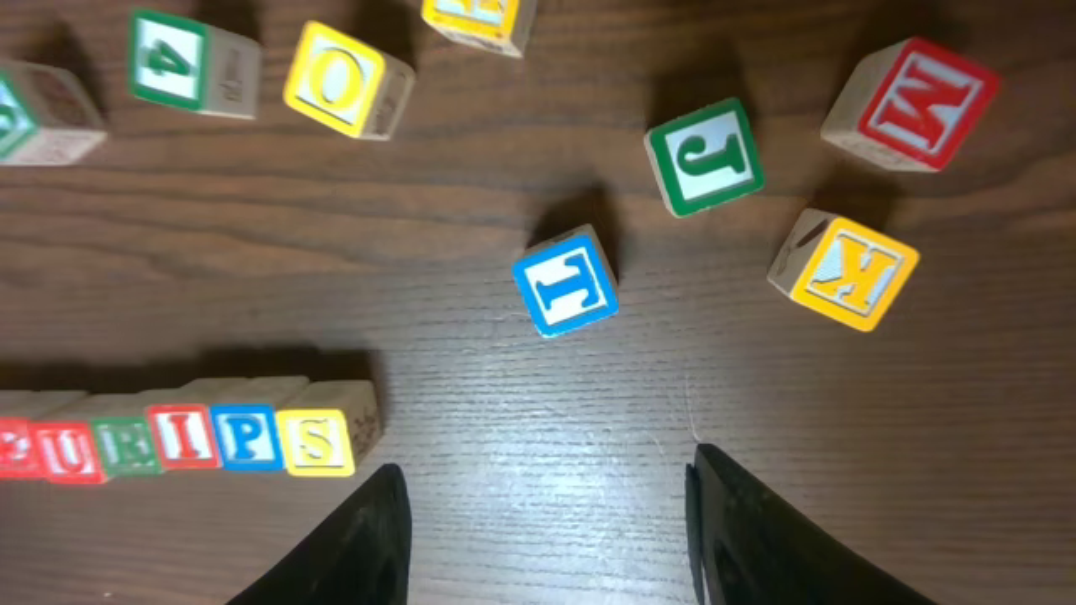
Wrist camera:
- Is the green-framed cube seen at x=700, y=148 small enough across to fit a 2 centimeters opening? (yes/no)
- No.
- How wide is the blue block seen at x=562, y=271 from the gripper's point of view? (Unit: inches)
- ~1.2 inches.
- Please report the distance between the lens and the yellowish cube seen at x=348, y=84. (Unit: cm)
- ~18.4 centimeters.
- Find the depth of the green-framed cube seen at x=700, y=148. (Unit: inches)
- ~6.8 inches.
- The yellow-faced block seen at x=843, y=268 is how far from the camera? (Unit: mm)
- ~176 millimeters.
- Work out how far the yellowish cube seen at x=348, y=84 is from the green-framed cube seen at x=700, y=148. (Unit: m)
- ~0.119 meters.
